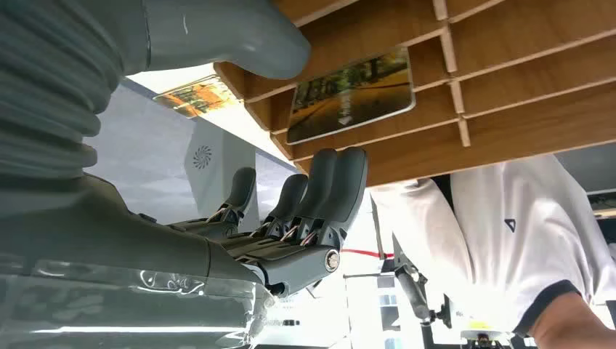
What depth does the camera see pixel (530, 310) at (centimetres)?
53.4cm.
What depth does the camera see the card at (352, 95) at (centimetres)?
11.5cm.
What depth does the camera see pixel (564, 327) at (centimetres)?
48.9cm.
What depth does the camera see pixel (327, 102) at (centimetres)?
11.9cm.
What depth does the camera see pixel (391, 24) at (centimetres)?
12.3cm.
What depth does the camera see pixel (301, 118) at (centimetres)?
12.1cm.
